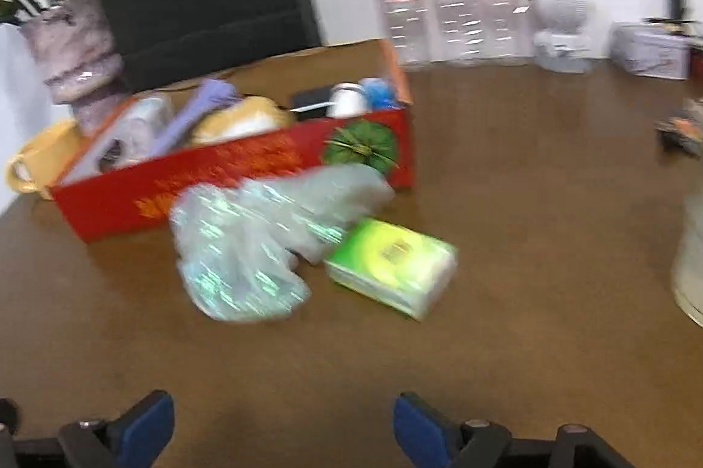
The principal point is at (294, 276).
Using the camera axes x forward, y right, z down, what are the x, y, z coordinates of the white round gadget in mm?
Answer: (421, 349, -345)
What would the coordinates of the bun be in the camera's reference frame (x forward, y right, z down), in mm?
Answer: (396, -45, -161)
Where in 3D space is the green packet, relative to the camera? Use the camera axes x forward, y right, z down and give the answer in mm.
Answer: (260, 61, -16)
